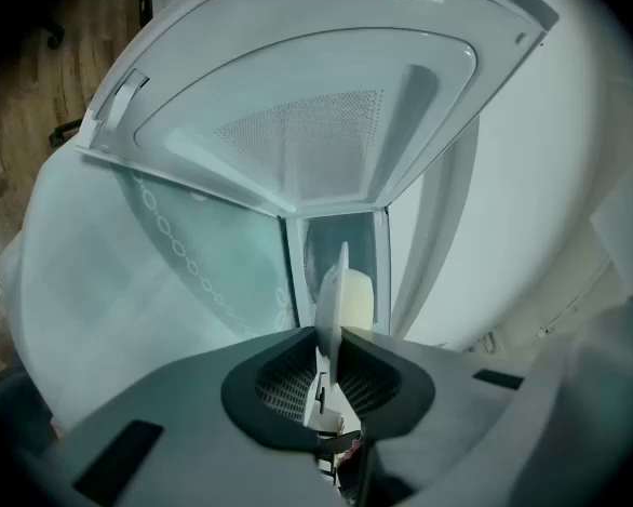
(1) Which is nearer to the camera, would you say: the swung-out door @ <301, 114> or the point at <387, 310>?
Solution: swung-out door @ <301, 114>
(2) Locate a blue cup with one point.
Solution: not in frame
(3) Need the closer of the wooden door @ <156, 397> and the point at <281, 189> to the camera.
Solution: not in view
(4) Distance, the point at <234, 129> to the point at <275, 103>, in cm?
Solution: 3.6
